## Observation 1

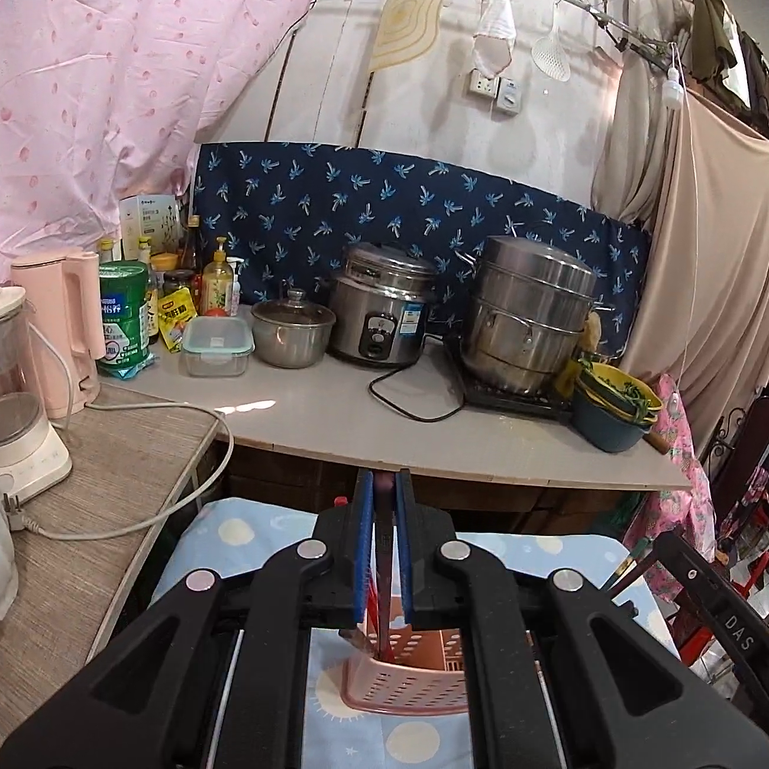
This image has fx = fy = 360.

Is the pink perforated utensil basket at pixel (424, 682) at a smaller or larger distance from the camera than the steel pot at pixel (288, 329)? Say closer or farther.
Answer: closer
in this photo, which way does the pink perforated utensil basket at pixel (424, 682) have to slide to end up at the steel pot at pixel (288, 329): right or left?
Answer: left
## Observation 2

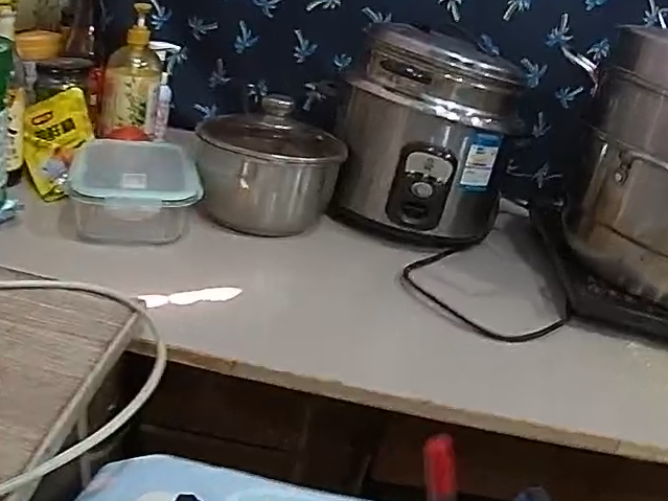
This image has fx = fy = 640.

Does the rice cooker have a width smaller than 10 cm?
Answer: nope
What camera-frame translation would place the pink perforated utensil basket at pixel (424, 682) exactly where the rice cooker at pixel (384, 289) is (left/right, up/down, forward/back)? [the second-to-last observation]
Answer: left 2.8 cm, then up 41.5 cm, then forward 56.2 cm
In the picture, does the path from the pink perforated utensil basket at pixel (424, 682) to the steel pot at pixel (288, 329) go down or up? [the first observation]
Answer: up
